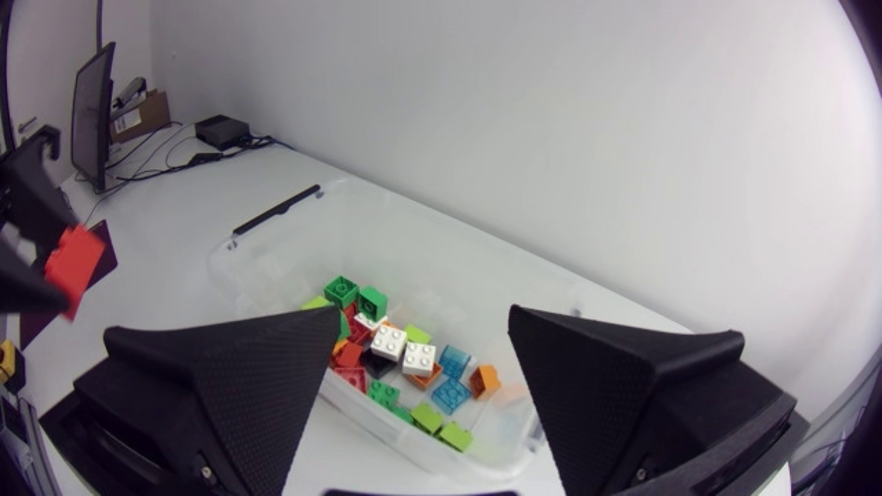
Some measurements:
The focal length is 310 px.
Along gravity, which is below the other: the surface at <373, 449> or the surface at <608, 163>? The surface at <373, 449> is lower.
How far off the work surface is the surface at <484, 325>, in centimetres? Its height is 8.4 cm.
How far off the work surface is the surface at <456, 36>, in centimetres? It's 33.7 cm up.
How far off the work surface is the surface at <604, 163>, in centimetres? Its height is 20.0 cm.
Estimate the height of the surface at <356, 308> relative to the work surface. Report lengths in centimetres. It's 3.1 cm up.
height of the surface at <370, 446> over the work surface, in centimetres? Its height is 0.0 cm.
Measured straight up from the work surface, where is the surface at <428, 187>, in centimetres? Its height is 3.1 cm.
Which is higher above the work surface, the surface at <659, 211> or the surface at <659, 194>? It's the surface at <659, 194>.
